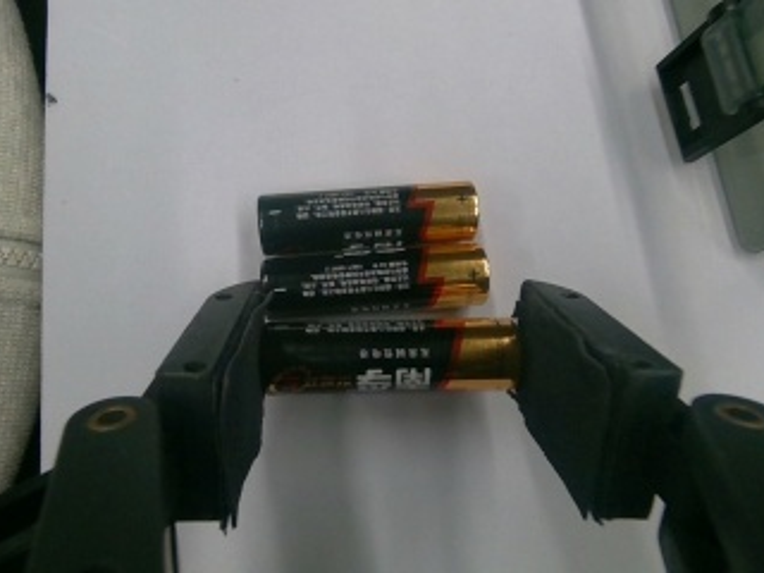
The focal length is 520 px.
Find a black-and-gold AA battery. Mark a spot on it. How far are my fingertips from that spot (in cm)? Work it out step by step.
Where the fingertips would meet: at (386, 316), depth: about 11.2 cm
Black-and-gold AA battery: at (359, 354), depth: about 8.4 cm
Forward = object depth - fingertip depth = 8.4 - 11.2 = -2.8 cm
Right of the fingertips: about -0.7 cm
Down from the fingertips: about 0.4 cm
Total distance = sqrt(forward^2 + right^2 + down^2) = sqrt((-2.8)^2 + (-0.7)^2 + 0.4^2) = 2.9 cm
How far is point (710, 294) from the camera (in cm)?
12.5
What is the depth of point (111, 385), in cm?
11.7
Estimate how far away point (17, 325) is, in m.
0.156
